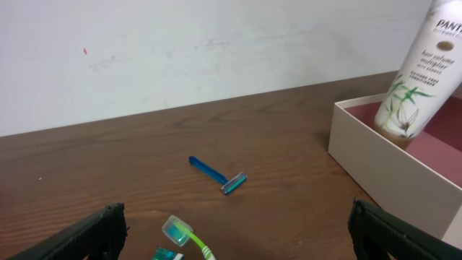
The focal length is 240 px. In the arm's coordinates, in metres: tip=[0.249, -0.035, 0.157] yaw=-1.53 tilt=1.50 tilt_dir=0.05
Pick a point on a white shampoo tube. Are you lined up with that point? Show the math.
White shampoo tube: at (427, 80)
Spot straight below the gripper: below the image
Offset right in the image ≈ 0.197 m
Offset up in the image ≈ 0.166 m
Image right, in the arm's axes = (cos(yaw), sin(yaw)) = (cos(-1.53), sin(-1.53)) = (0.041, -0.999)
Image up, in the arm's axes = (-sin(yaw), cos(yaw)) = (0.999, 0.041)
Move = offset right × image right + offset up × image up = 0.197 × (0.041, -0.999) + 0.166 × (0.999, 0.041) = (0.174, -0.190) m
New position = tip + move = (0.249, -0.035) + (0.174, -0.190) = (0.423, -0.225) m
Distance to move = √(0.174² + (-0.190)²) = 0.258 m
Lined up (within 0.02 m)? 0.258 ≥ 0.02, so no
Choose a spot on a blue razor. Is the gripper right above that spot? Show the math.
Blue razor: at (229, 185)
Spot straight below the gripper: below the image
Offset right in the image ≈ -0.016 m
Offset up in the image ≈ 0.185 m
Image right, in the arm's axes = (cos(yaw), sin(yaw)) = (cos(-1.53), sin(-1.53)) = (0.041, -0.999)
Image up, in the arm's axes = (-sin(yaw), cos(yaw)) = (0.999, 0.041)
Move = offset right × image right + offset up × image up = -0.016 × (0.041, -0.999) + 0.185 × (0.999, 0.041) = (0.184, 0.024) m
New position = tip + move = (0.249, -0.035) + (0.184, 0.024) = (0.433, -0.011) m
Distance to move = √(0.184² + 0.024²) = 0.186 m
Lined up (within 0.02 m)? 0.186 ≥ 0.02, so no
